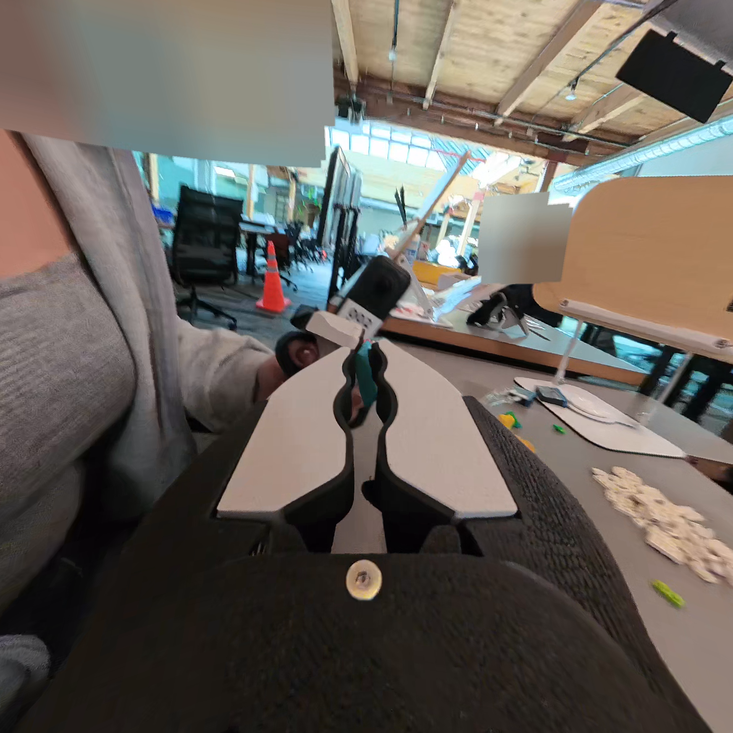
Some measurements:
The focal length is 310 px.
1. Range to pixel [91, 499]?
28.3 centimeters.
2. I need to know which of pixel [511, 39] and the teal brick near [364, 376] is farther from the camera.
Pixel [511, 39].
